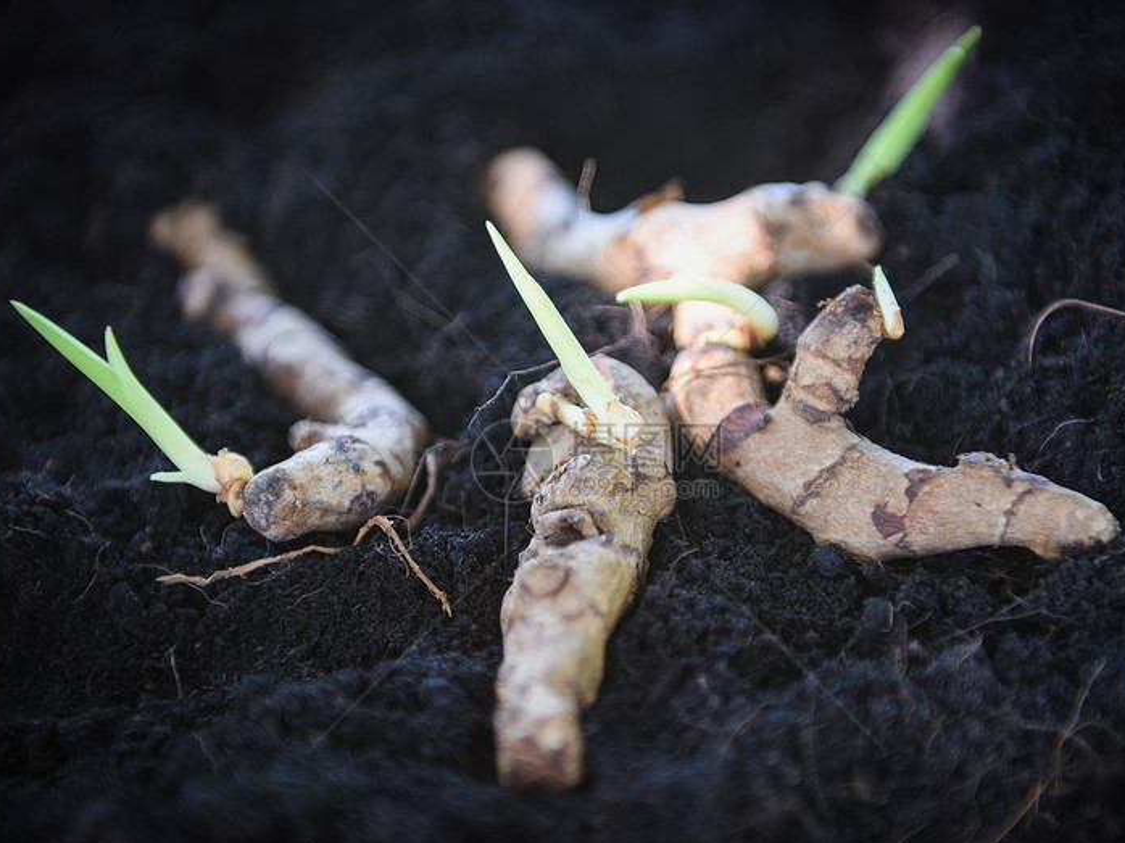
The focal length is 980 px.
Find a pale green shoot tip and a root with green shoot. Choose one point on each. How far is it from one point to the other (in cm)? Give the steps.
Pale green shoot tip: pixel (572, 355), depth ≈ 12.3 cm
Root with green shoot: pixel (310, 377), depth ≈ 16.4 cm
Gap in the image plane ≈ 4.5 cm
Depth gap = 16.4 − 12.3 = 4.1 cm
Distance = √(gap in the image plane² + depth gap²) = √(4.5² + 4.1²) = 6.1 cm
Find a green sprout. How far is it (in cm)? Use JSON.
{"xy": [142, 408], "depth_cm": 12.7}
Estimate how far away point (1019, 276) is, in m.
0.154
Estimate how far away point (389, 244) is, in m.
0.187
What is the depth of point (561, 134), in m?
0.210
